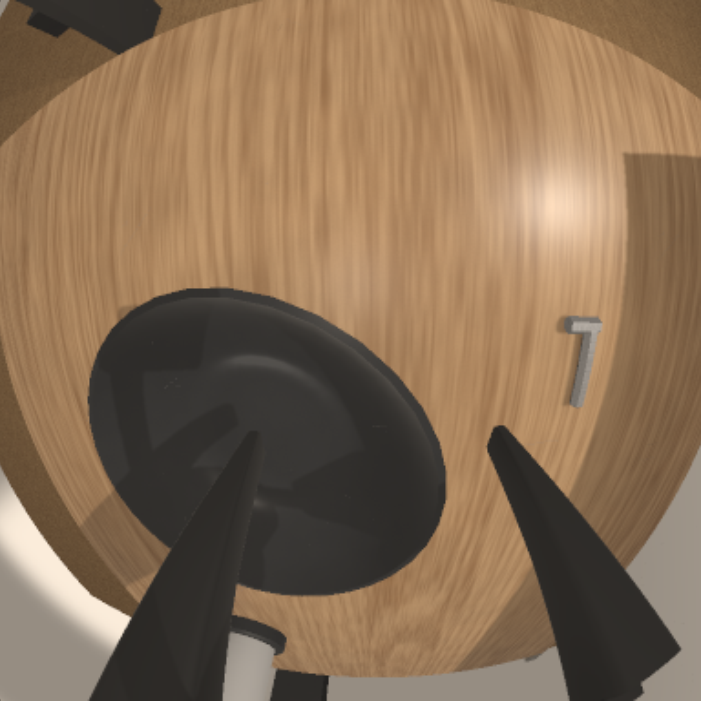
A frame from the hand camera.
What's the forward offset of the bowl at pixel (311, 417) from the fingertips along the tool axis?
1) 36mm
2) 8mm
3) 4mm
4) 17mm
1) 36mm
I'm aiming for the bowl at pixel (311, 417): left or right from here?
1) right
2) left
2) left
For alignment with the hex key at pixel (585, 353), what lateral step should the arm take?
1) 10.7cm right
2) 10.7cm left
1) 10.7cm right
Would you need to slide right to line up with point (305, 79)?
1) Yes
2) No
2) No
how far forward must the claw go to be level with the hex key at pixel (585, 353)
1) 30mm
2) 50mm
1) 30mm
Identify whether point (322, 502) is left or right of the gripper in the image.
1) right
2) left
2) left
